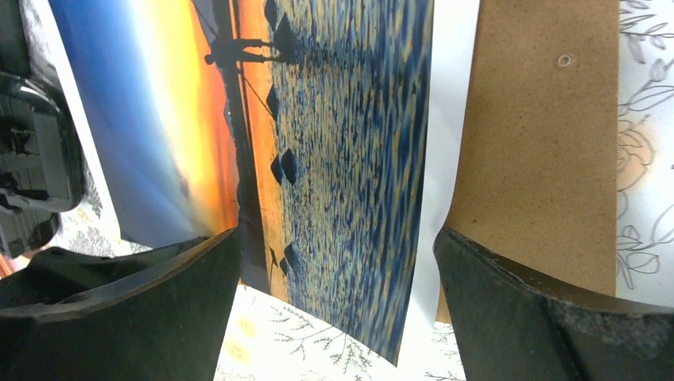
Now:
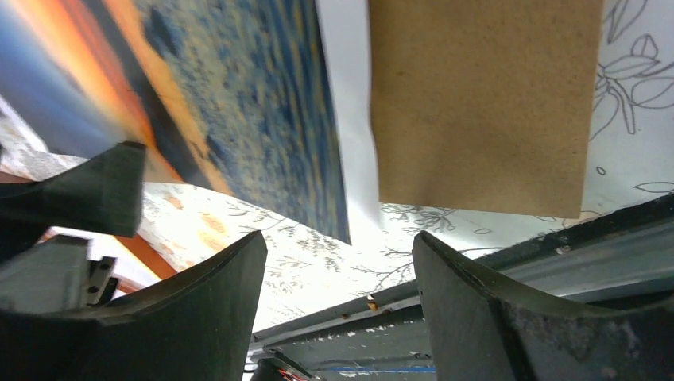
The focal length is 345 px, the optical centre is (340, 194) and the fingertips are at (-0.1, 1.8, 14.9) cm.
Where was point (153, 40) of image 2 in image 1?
[278, 171]
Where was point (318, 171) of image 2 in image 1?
[387, 285]
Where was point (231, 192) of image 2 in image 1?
[289, 298]
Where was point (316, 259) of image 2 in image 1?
[344, 376]
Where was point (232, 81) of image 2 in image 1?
[334, 207]
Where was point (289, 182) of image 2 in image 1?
[355, 294]
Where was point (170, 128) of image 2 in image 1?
[255, 235]
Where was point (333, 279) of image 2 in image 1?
out of view
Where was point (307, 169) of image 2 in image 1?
[377, 283]
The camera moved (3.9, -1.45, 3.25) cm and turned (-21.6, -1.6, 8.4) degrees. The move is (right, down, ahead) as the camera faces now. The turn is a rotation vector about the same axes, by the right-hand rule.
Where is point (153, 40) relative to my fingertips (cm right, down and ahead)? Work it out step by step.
Same point in image 1: (278, 171)
Lens distortion: small
With the camera's turn undone = (278, 171) rotated by (21.6, 1.6, -8.4) degrees = (269, 41)
Disparity in x = 269 - 153 = 116 px
Pixels from centre = 269 - 340 = -71 px
Depth = (focal length × move right - pixels from centre × move ahead) / disparity = (345 × 3.9 - (-71) × 3.25) / 116 = (1345.5 - (-230.75)) / 116 = 1576.25 / 116 = 13.6 cm
Right of the camera = (x - centre x) × depth / focal length = (153 - 340) × 13.6 / 345 = -7.4 cm
Down from the camera = (y - centre y) × depth / focal length = (40 - 194) × 13.6 / 345 = -6.1 cm
Offset = (right, down, depth) - fingertips = (-7.4, -6.1, 13.6) - (-0.1, 1.8, 14.9) = (-7.3, -7.9, -1.3) cm
Would the fingertips close on that exact spot? no
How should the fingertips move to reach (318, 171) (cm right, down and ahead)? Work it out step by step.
Same point in image 1: (387, 285)
Lens distortion: small
With the camera's turn undone = (387, 285) rotated by (21.6, 1.6, -8.4) degrees = (399, 145)
Disparity in x = 399 - 318 = 81 px
Pixels from centre = 399 - 340 = 59 px
Depth = (focal length × move right - pixels from centre × move ahead) / disparity = (345 × 3.9 - 59 × 3.25) / 81 = (1345.5 - 191.75) / 81 = 1153.75 / 81 = 14.2 cm
Right of the camera = (x - centre x) × depth / focal length = (318 - 340) × 14.2 / 345 = -0.9 cm
Down from the camera = (y - centre y) × depth / focal length = (171 - 194) × 14.2 / 345 = -0.9 cm
Offset = (right, down, depth) - fingertips = (-0.9, -0.9, 14.2) - (-0.1, 1.8, 14.9) = (-0.8, -2.7, -0.7) cm
Would the fingertips close on that exact spot? no
